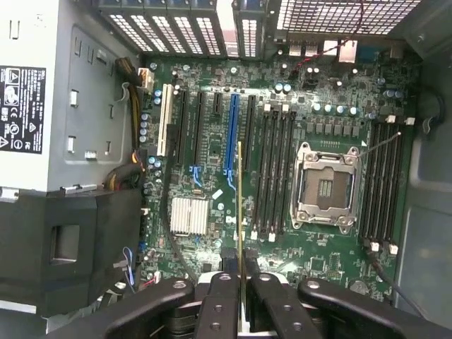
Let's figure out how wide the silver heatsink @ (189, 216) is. I'd say 4.5 cm.
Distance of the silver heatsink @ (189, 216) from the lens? It's roughly 33.9 cm from the lens.
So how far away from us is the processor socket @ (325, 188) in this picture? Depth: 32.5 cm.
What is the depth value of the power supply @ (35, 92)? It's roughly 20.7 cm from the lens.
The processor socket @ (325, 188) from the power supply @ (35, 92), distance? Just about 29.6 cm.
